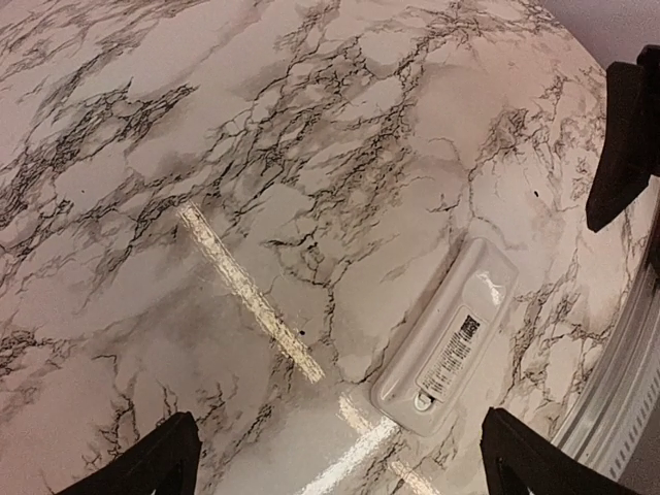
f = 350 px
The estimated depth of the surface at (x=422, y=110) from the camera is 26.1 cm.
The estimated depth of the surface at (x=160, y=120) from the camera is 21.1 cm.
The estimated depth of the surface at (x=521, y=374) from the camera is 22.0 cm.
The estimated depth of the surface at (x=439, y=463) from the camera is 19.1 cm.
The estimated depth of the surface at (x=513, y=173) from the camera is 26.6 cm.
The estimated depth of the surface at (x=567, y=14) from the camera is 39.1 cm.
